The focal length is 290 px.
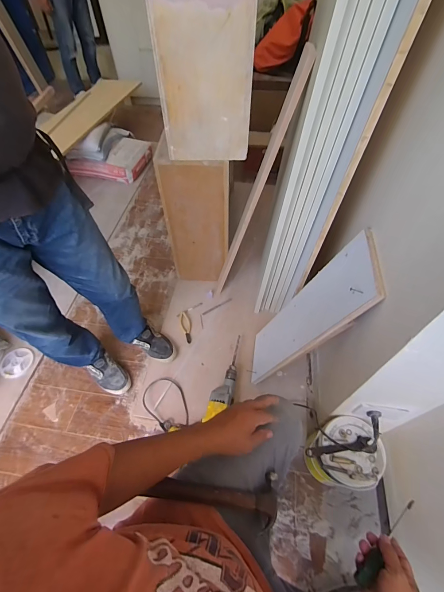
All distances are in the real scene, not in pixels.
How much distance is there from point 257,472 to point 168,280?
1.04 metres

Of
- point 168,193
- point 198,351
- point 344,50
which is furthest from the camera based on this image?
point 198,351

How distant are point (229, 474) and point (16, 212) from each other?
598 mm

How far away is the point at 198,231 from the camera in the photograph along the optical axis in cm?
116.5

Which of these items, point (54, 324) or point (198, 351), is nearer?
point (54, 324)

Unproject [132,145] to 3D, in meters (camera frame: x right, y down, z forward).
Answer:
(-0.586, -0.991, 1.891)

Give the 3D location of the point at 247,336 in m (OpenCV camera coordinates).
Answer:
(0.108, 0.171, 1.218)

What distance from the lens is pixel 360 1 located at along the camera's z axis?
51.7 centimetres

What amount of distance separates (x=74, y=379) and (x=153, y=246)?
76.8cm

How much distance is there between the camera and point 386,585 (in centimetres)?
42.9

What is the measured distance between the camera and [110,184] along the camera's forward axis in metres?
1.98

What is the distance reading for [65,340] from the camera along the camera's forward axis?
0.86 m

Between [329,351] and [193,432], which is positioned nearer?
[193,432]

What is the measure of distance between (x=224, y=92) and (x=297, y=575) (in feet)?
4.40

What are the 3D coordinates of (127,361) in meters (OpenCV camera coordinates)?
(-0.391, 0.270, 1.190)

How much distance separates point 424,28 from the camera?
1.817 feet

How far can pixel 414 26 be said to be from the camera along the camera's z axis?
45.7 cm

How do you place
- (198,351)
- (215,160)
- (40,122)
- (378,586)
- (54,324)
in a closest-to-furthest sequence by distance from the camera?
(378,586) → (54,324) → (215,160) → (198,351) → (40,122)

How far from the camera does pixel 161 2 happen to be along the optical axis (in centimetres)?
63.4

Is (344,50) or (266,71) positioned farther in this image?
(266,71)

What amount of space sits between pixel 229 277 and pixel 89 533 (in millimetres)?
1242

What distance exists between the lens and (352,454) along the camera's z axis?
78.7 cm

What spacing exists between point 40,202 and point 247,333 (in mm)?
888
